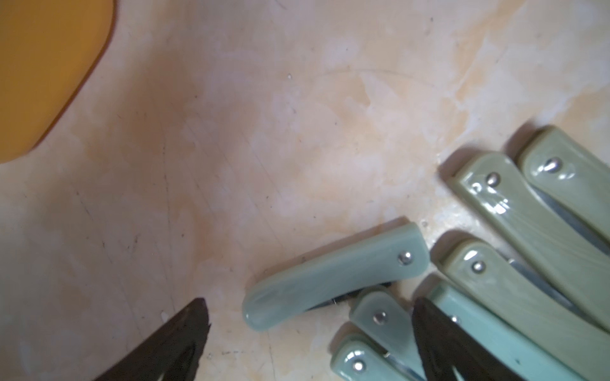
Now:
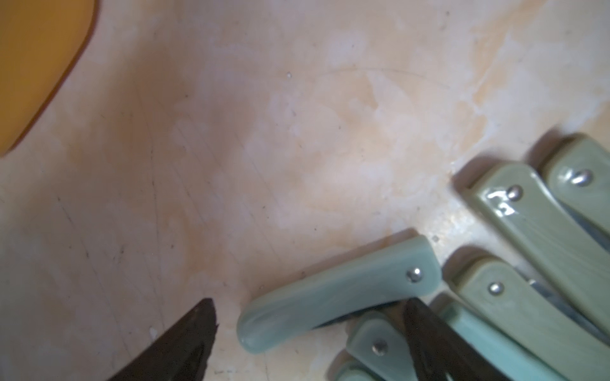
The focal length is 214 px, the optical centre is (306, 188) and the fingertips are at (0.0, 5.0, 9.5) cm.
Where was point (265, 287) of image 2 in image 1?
[268, 270]
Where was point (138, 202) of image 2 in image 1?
[151, 194]
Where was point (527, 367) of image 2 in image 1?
[507, 337]
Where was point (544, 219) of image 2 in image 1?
[520, 203]
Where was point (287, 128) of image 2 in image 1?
[288, 124]
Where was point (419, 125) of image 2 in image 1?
[407, 120]
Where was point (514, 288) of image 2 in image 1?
[495, 266]
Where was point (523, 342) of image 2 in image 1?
[502, 315]
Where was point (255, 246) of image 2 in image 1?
[259, 234]
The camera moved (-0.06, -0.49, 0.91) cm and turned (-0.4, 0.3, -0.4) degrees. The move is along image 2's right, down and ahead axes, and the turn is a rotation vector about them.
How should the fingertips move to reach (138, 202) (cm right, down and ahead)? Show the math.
In image 1: (151, 194)
Lens distortion: small
Corrected for the turn = (151, 194) rotated by (0.4, -0.3, 0.4) degrees = (149, 191)
Shift in x = 149 - 138 = 11 px
Pixels from centre = 149 - 306 = -157 px
Depth = (focal length × move right - pixels from centre × move ahead) / shift = (214 × (-0.06) - (-157) × 0.91) / 11 = (-12.84 - (-142.87)) / 11 = 130.03 / 11 = 11.8 cm
Right of the camera = (x - centre x) × depth / focal length = (138 - 306) × 11.8 / 214 = -9.3 cm
Down from the camera = (y - centre y) × depth / focal length = (202 - 188) × 11.8 / 214 = 0.8 cm
From the fingertips = (right, down, depth) - fingertips = (-9.3, 0.8, 11.8) - (0.0, 5.0, 9.5) = (-9.3, -4.2, 2.3) cm
Between the fingers? no
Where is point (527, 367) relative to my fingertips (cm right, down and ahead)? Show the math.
In image 1: (507, 337)
Lens distortion: small
Corrected for the turn = (507, 337) rotated by (0.4, -0.3, 0.4) degrees = (503, 335)
Shift in y = 335 - 367 = -32 px
Pixels from centre = 335 - 188 = 147 px
Depth = (focal length × move down - pixels from centre × move ahead) / shift = (214 × (-0.49) - 147 × 0.91) / (-32) = (-104.86 - 133.77) / (-32) = -238.63 / (-32) = 7.5 cm
Right of the camera ≈ 7.8 cm
Down from the camera ≈ 5.9 cm
From the fingertips = (right, down, depth) - fingertips = (7.8, 5.9, 7.5) - (0.0, 5.0, 9.5) = (7.8, 0.9, -2.0) cm
Between the fingers? no
